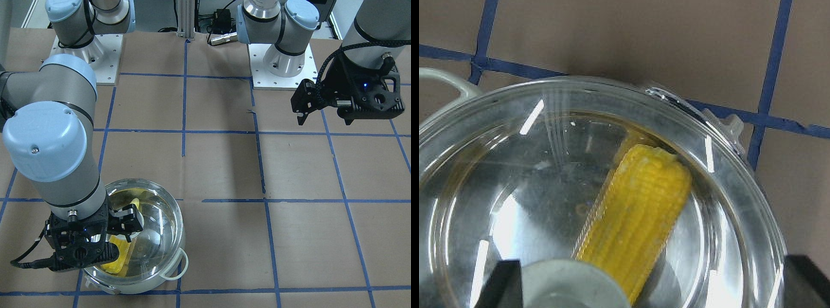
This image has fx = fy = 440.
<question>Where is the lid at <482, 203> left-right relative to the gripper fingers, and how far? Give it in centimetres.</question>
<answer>11.2 left</answer>
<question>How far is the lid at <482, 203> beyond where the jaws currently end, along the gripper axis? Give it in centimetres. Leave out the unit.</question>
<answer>16.0</answer>
